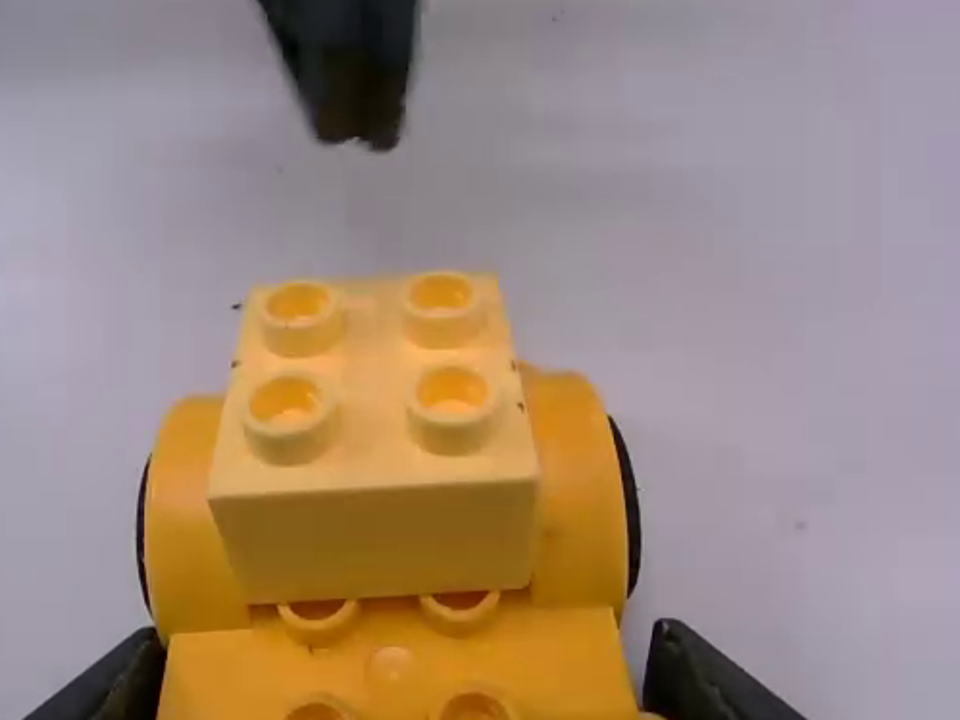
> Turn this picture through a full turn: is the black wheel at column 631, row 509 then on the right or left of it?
right
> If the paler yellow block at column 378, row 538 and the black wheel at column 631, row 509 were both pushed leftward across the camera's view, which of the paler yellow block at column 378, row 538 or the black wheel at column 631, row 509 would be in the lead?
the paler yellow block
